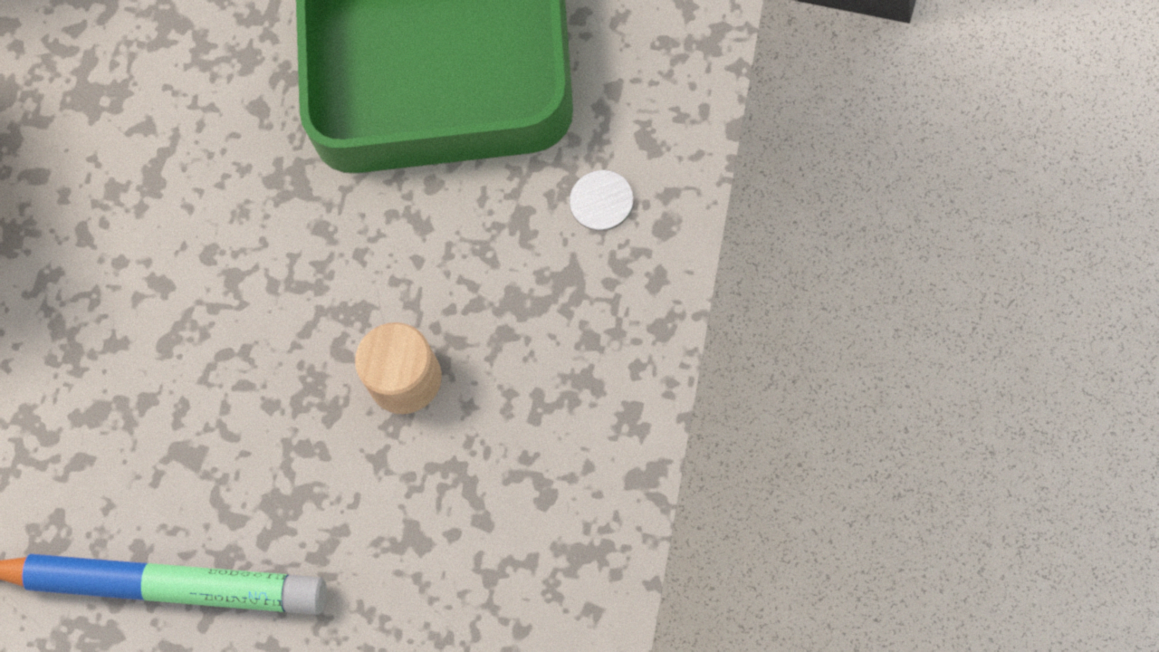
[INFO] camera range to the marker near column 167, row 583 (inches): 37
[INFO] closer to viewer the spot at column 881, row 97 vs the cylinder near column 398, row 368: cylinder near column 398, row 368
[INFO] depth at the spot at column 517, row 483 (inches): 37
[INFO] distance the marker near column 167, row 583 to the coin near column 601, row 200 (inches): 8
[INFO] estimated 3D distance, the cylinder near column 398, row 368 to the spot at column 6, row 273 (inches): 7
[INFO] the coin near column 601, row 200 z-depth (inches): 38
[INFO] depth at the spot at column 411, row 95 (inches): 39
